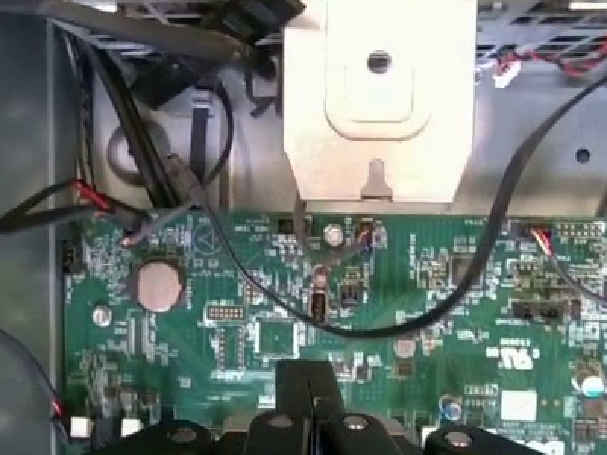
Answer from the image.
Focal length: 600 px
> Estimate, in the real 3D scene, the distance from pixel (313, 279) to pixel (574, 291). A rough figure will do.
10cm
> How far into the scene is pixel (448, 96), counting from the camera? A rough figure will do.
15cm
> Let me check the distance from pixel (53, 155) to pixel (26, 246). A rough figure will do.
4cm
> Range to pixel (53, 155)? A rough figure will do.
23cm
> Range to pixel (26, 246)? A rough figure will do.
21cm
